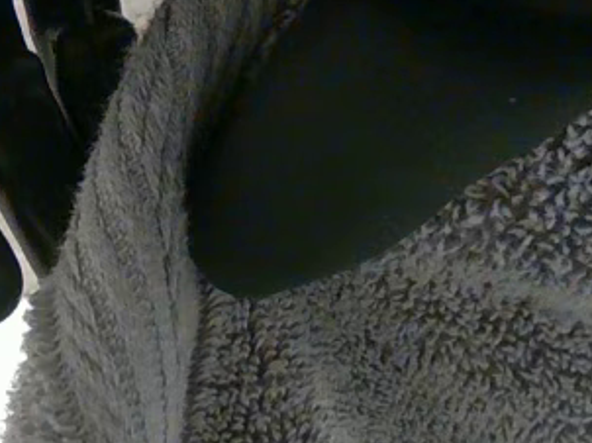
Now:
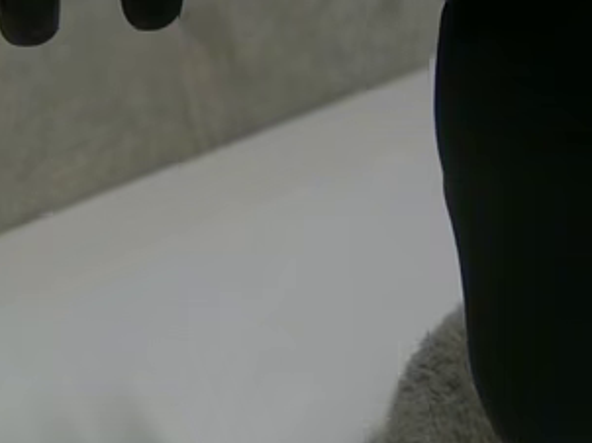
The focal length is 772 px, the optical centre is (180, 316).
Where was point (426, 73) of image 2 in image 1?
hidden
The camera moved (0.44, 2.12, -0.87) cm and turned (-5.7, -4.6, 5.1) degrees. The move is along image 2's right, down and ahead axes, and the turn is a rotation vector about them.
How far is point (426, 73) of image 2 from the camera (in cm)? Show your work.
In image 1: hidden, so can't triangulate
Depth by eye ≈ 72.1 cm
